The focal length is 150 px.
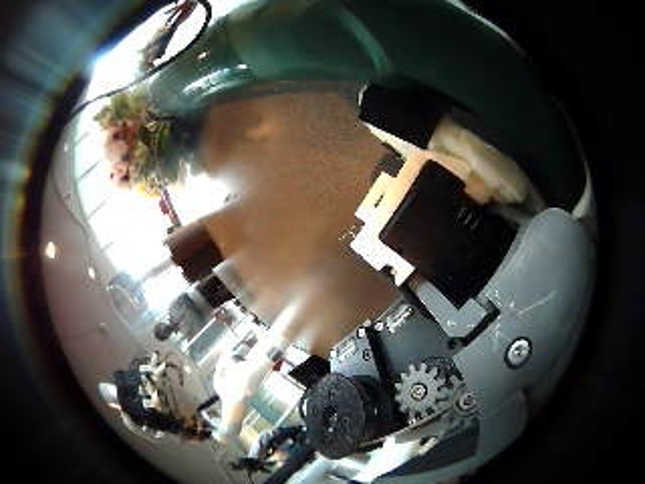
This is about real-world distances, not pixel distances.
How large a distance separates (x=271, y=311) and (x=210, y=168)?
0.28 m

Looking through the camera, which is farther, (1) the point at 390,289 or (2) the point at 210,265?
(2) the point at 210,265

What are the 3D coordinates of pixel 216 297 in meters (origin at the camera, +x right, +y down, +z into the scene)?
(-1.053, 0.624, 1.352)

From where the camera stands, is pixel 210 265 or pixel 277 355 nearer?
pixel 210 265

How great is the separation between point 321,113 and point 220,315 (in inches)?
184.45

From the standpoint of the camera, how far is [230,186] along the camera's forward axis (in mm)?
135

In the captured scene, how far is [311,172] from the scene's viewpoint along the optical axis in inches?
3.21

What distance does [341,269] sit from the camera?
11.0cm

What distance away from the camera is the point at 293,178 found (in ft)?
0.30

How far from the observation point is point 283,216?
0.376ft

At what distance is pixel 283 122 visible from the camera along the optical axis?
7.2 cm

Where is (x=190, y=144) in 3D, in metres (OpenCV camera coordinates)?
(-0.168, -0.125, 0.141)

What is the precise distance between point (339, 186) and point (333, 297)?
3.97 inches

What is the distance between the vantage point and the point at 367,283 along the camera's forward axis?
0.335ft

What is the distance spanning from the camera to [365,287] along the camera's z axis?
0.10m

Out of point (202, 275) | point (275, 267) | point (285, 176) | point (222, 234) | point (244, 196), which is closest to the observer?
point (285, 176)

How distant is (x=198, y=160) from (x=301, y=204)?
0.17m

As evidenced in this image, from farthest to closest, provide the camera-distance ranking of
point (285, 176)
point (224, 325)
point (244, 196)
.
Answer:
point (224, 325) > point (244, 196) > point (285, 176)

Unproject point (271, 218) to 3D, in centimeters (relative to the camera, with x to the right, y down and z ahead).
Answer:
(-3.9, -1.6, 12.4)

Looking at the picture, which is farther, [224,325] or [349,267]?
[224,325]

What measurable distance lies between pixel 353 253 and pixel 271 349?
49.1 centimetres

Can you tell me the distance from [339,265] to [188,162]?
0.26 meters

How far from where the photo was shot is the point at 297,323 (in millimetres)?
245
